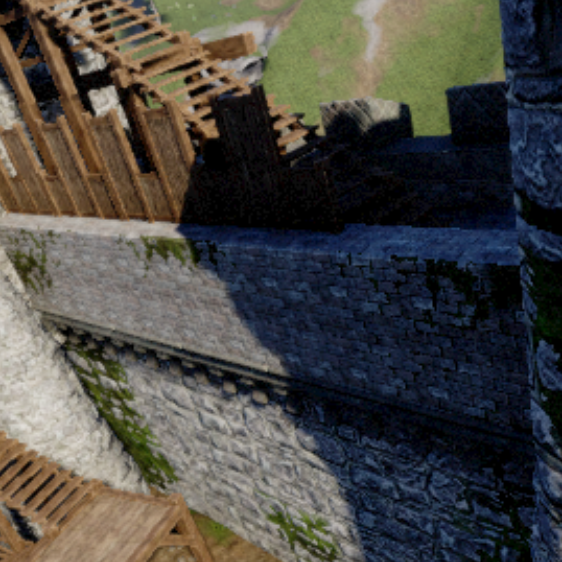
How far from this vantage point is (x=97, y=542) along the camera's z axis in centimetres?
1614

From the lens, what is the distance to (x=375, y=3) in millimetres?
73170

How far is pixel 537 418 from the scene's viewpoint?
6351 mm

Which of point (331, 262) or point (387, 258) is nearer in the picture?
point (387, 258)

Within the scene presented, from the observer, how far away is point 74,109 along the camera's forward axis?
51.2 ft

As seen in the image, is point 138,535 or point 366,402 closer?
point 366,402

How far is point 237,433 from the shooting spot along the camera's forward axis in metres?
15.8

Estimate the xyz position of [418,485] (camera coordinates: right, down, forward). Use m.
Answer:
(2.55, 3.81, 11.90)

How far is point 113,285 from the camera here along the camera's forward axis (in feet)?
50.1

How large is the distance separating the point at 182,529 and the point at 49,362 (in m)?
6.15

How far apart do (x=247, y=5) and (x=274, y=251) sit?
76.4 meters

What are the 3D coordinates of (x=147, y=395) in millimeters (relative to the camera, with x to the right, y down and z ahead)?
(-3747, 3288, 18344)

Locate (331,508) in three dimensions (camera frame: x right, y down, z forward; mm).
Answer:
(1132, 5183, 14453)

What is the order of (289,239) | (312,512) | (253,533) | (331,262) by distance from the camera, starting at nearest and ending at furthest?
1. (331,262)
2. (289,239)
3. (312,512)
4. (253,533)

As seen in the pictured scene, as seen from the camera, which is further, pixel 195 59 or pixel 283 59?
pixel 283 59

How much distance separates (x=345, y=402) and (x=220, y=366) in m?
3.40

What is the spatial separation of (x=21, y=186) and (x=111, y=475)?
28.7 ft

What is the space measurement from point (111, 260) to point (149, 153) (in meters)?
2.37

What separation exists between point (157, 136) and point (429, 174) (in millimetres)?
5063

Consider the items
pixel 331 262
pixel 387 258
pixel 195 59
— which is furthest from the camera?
pixel 195 59

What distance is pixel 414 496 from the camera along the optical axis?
1213cm

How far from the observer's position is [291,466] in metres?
14.8

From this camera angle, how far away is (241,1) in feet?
271
